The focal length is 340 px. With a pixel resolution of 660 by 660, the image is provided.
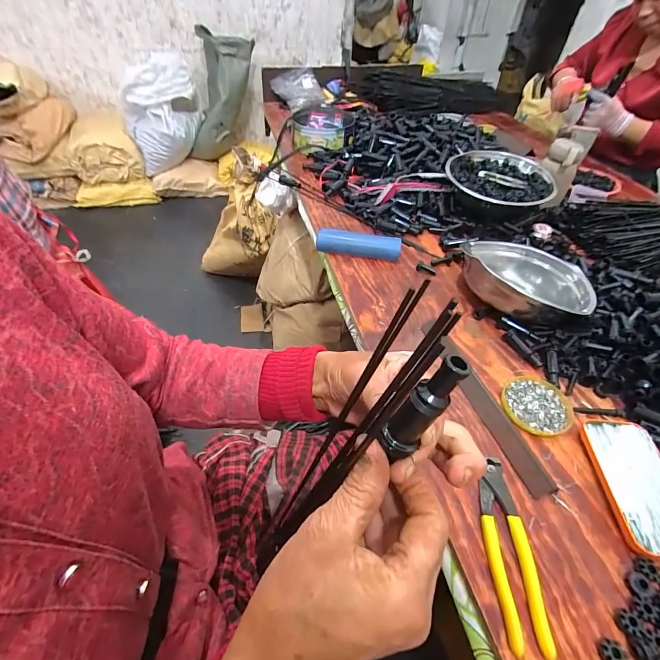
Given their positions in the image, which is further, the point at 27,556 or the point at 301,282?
the point at 301,282

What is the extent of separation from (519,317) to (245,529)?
0.494 meters

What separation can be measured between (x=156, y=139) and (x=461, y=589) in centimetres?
256.5

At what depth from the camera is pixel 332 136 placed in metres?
0.981

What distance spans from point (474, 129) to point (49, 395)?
135.1cm

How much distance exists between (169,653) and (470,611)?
27.9 cm

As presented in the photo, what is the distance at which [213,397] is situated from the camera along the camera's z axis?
0.340m

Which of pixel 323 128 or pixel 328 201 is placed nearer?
pixel 328 201

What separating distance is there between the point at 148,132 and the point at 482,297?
2.328 metres

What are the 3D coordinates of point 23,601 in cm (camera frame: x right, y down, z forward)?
(-13.5, 11.9, 15.1)

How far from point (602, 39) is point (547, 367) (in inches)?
54.79

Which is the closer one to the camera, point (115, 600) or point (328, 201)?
point (115, 600)

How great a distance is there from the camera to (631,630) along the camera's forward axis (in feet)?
0.992

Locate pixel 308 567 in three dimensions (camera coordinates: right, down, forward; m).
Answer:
(-0.011, 0.118, 0.170)

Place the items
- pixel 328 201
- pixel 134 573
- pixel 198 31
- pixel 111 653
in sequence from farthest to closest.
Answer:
pixel 198 31
pixel 328 201
pixel 134 573
pixel 111 653

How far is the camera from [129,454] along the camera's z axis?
22.0cm

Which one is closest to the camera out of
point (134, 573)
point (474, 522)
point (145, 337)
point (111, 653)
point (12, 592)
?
point (12, 592)

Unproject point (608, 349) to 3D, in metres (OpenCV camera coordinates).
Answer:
(0.407, 0.028, 0.503)

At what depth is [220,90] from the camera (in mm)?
2150

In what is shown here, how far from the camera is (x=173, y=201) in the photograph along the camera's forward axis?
2.329 meters

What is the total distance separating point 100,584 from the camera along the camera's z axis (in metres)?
0.192

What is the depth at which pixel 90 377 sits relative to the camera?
21.2cm

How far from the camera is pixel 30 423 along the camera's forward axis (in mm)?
171
